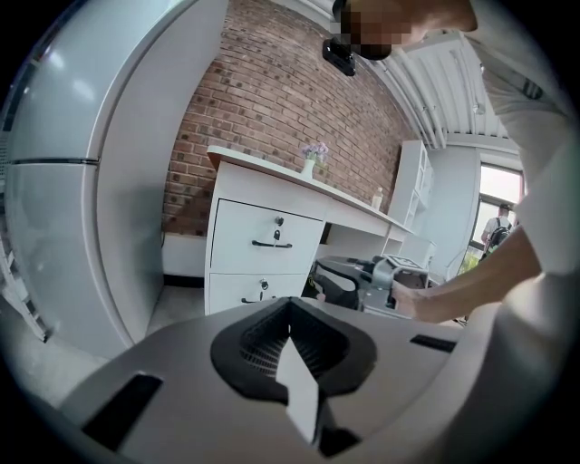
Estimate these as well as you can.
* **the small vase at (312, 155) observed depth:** 0.693 m
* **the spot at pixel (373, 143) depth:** 1.132 m
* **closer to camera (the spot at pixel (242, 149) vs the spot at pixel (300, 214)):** the spot at pixel (300, 214)
